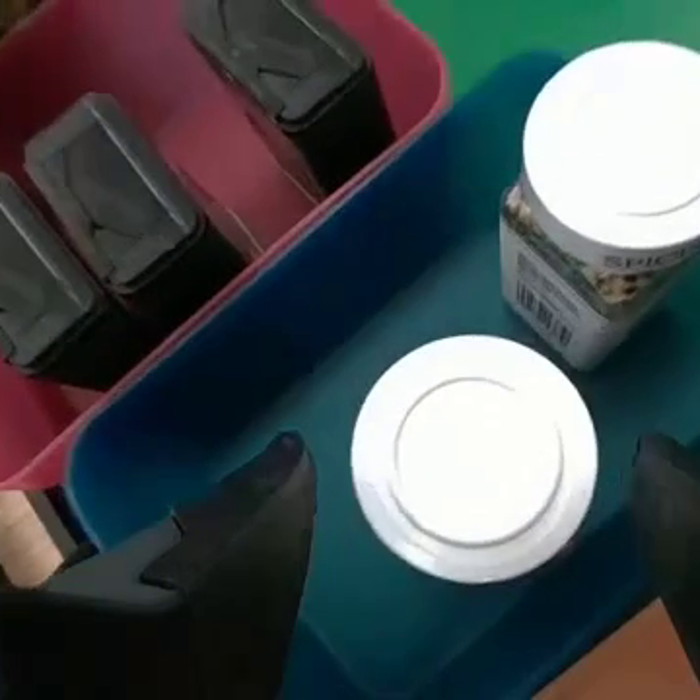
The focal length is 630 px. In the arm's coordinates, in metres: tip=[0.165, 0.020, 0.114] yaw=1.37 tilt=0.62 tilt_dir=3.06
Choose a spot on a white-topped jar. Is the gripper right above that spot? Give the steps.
White-topped jar: pixel (477, 457)
Spot straight below the gripper: (470, 469)
Error right in the image ≈ 0.002 m
Error up in the image ≈ 0.002 m
Image right, in the arm's axes = (cos(yaw), sin(yaw)) = (cos(1.37), sin(1.37)) = (0.199, 0.980)
Image up, in the arm's axes = (-sin(yaw), cos(yaw)) = (-0.980, 0.199)
Move = error right * image right + error up * image up = 0.002 * (0.199, 0.980) + 0.002 * (-0.980, 0.199) = (-0.002, 0.002) m
New position = tip + move = (0.165, 0.020) + (-0.002, 0.002) = (0.163, 0.022) m
Distance to move = sqrt((-0.002)^2 + 0.002^2) = 0.003 m
Lined up (within 0.02 m)? 0.003 < 0.02, so yes
